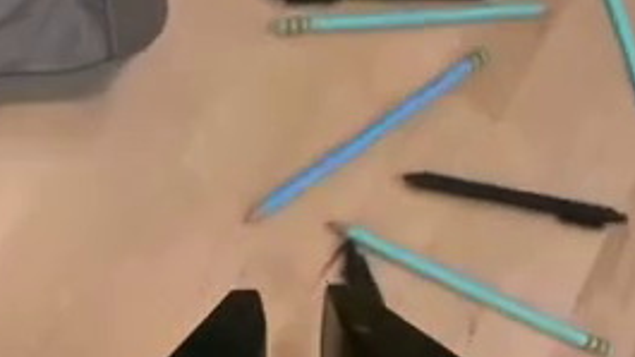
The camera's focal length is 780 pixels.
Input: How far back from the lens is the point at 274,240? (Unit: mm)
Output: 410 mm
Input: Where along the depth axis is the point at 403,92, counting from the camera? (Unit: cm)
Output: 45.9 cm
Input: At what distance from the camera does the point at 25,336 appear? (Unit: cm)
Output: 35.0 cm
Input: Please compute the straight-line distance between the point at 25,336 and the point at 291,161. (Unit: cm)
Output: 16.5 cm
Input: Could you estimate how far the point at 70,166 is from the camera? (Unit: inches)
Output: 14.7 in
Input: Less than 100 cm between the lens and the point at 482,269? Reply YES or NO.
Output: YES
